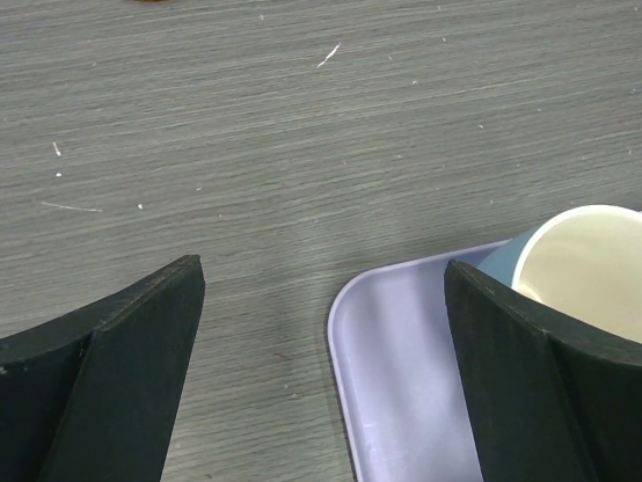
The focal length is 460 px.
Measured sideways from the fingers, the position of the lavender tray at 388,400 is 3.5 cm right.
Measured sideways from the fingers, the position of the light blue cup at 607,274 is 12.9 cm right.
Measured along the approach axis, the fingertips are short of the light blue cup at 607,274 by 2.8 cm.
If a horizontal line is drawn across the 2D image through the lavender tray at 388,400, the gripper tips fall above it.
